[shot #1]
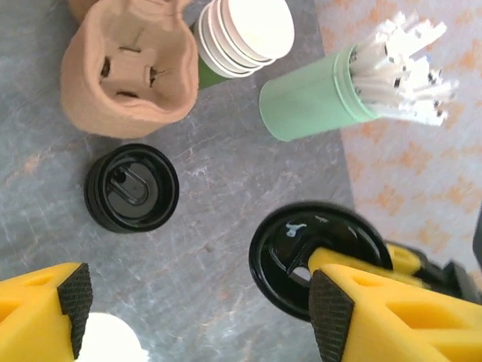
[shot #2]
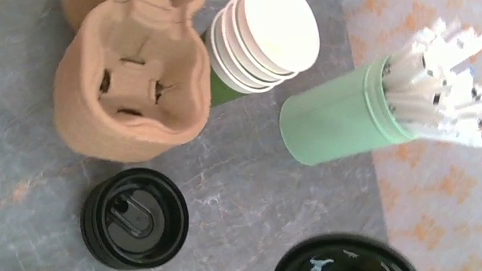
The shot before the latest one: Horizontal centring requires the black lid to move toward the right.
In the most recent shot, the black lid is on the left.
